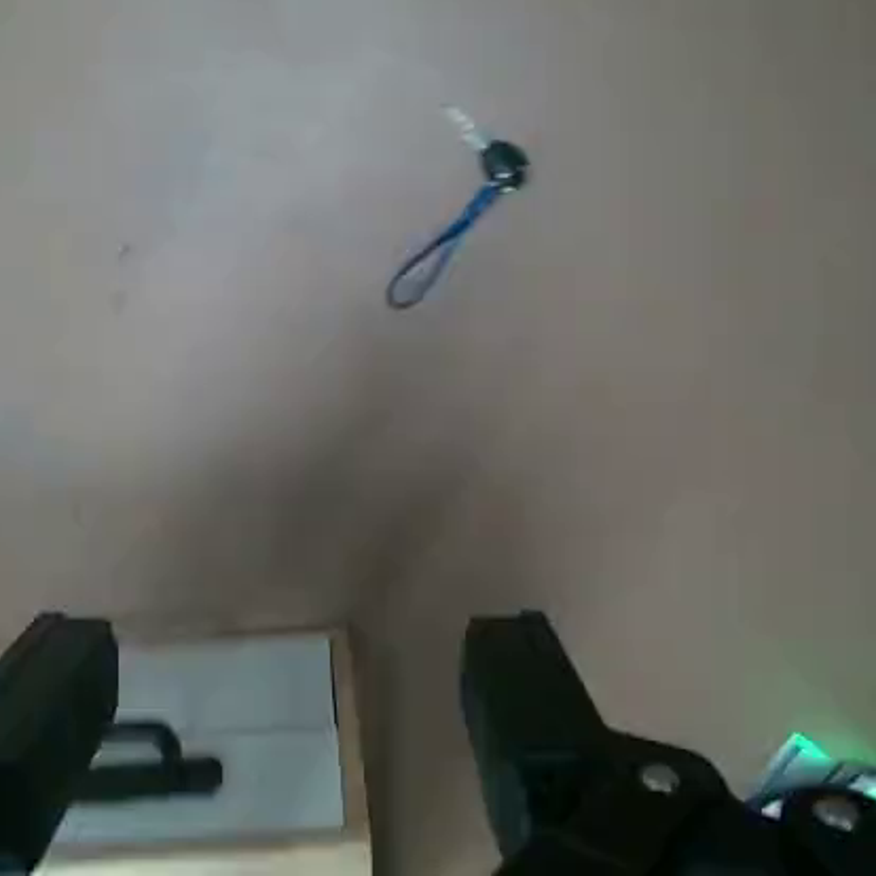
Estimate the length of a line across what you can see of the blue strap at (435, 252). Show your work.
Real size ~ 10.2 cm
Edge pixels: (392, 305), (494, 183)
Size in pixels = sqrt((494 - 392)**2 + (305 - 183)**2) = 159 px
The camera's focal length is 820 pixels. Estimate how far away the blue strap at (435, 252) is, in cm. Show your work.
Distance = focal length * real size / size in pixels = 820 * 10.2 / 159 = 52.6 cm
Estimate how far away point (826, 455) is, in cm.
57.2
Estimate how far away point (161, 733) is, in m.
0.43
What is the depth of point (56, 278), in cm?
52.2
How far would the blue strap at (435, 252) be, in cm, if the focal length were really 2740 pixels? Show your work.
Distance = focal length * real size / size in pixels = 2740 * 10.2 / 159 = 175.8 cm
